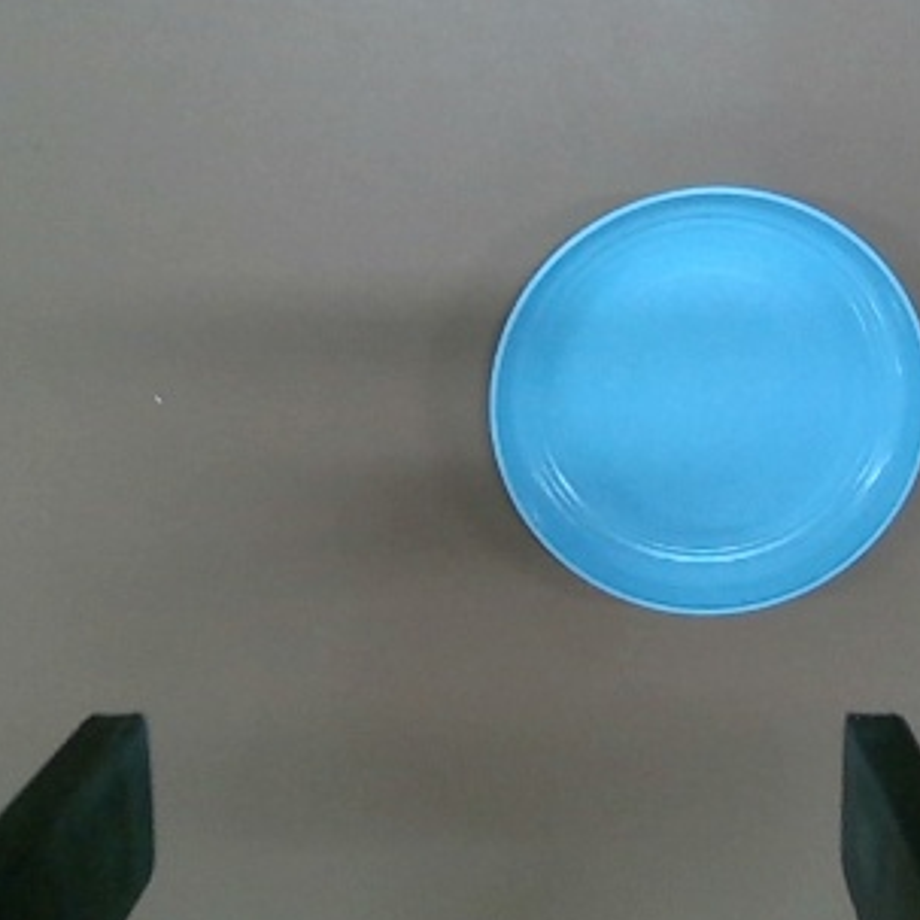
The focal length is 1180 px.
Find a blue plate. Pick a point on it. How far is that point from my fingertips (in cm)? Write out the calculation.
Where the fingertips would meet: pixel (500, 740), depth ~ 16.4 cm
Blue plate: pixel (708, 381), depth ~ 53.8 cm
Forward = object depth - fingertip depth = 53.8 - 16.4 = 37.4 cm
Right of the fingertips ~ 7.2 cm
Down from the fingertips ~ -2.3 cm
Straight-line distance = sqrt(forward**2 + right**2 + down**2) = sqrt(37.4**2 + 7.2**2 + (-2.3)**2) = 38.2 cm
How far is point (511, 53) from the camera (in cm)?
51.9
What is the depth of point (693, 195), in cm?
50.8
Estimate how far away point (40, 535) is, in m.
0.55
